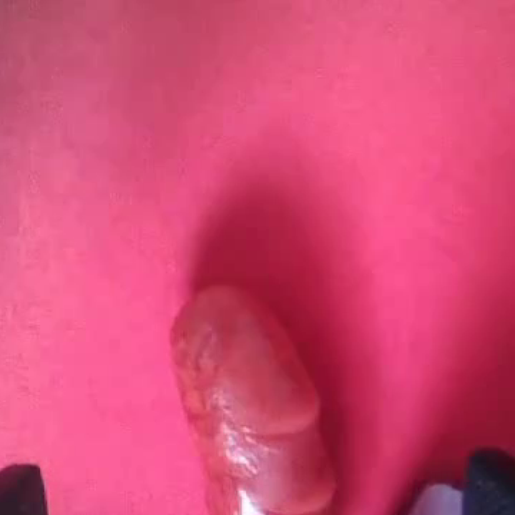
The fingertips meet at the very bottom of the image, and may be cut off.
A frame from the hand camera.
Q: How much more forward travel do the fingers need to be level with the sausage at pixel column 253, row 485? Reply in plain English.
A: 1.7 cm from the fingertips.
